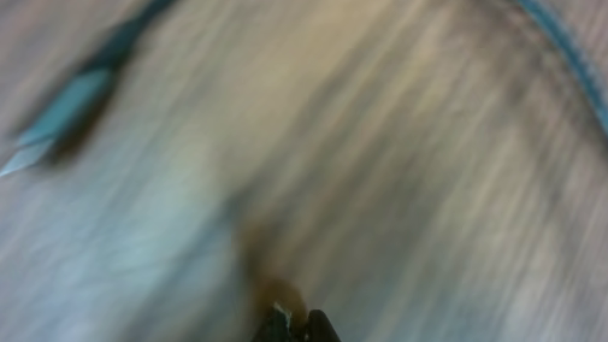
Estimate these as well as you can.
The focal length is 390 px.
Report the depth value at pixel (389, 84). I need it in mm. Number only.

114

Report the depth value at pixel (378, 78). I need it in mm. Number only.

113

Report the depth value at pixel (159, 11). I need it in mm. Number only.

108

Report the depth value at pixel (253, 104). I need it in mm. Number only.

107

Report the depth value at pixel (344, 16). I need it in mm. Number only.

115

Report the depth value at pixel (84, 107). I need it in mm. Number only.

101

